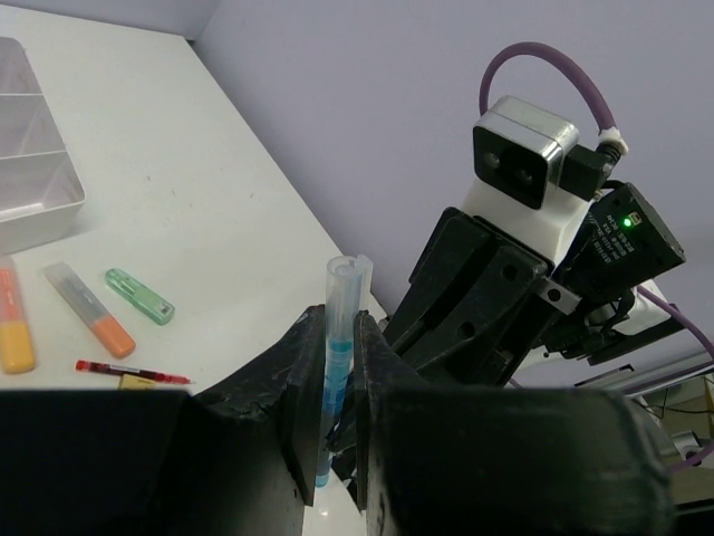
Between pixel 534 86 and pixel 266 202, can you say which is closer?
pixel 534 86

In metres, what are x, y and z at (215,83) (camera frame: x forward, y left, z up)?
(0.846, 0.274, 0.367)

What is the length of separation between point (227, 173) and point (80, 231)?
0.280 metres

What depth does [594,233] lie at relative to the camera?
25.2 centimetres

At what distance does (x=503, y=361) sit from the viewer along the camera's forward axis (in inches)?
8.78

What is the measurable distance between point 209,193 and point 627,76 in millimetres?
630

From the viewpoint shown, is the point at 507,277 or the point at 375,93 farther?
the point at 375,93

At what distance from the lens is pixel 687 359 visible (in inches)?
26.76

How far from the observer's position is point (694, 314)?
2.173 ft

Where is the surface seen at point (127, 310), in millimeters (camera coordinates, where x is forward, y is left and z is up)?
(488, 257, -44)

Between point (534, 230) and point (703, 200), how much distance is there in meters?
0.576

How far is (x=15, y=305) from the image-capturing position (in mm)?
399

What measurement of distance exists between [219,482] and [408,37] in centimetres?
78.7

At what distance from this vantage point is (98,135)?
0.584 meters

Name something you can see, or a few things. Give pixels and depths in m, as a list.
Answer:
- thin red pen [132,370]: 0.452 m
- orange-tipped highlighter [89,309]: 0.445 m
- green highlighter [141,295]: 0.497 m
- orange highlighter [12,331]: 0.387 m

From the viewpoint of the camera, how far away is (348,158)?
0.828 metres

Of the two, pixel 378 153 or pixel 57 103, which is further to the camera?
pixel 378 153

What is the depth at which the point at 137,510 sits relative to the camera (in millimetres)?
31
